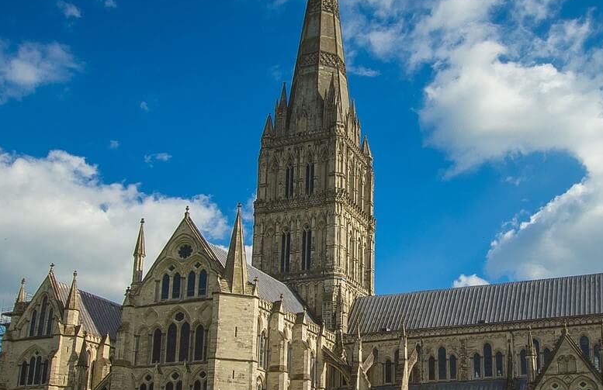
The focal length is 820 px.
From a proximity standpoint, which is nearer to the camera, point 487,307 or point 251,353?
point 251,353

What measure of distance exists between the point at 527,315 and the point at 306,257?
62.6ft

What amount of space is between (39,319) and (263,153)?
22.6 metres

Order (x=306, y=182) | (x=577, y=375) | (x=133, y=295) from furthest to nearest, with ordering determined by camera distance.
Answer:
1. (x=306, y=182)
2. (x=133, y=295)
3. (x=577, y=375)

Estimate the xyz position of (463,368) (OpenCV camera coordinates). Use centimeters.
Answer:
(1194, 1285, 5918)

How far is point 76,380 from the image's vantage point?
2343 inches

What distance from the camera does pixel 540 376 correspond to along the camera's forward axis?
47.4m

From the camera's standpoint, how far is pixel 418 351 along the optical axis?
61.0 m

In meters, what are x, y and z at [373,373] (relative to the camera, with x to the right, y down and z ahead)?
(5.49, 13.53, 61.66)

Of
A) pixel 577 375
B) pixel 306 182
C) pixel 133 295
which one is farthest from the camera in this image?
pixel 306 182

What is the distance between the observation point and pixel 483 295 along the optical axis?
209 ft

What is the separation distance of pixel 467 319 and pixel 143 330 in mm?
23787

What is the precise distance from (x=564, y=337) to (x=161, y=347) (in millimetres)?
25702

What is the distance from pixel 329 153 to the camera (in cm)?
7024

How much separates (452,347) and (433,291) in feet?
24.0

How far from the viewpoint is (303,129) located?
7238cm

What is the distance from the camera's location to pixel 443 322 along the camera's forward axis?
2460 inches

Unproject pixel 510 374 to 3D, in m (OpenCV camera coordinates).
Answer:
(14.77, 12.76, 56.50)

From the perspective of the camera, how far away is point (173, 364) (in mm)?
53721

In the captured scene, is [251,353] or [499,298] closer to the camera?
[251,353]

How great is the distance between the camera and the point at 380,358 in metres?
62.1

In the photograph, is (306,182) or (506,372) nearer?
(506,372)

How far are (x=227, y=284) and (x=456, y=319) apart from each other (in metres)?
19.4
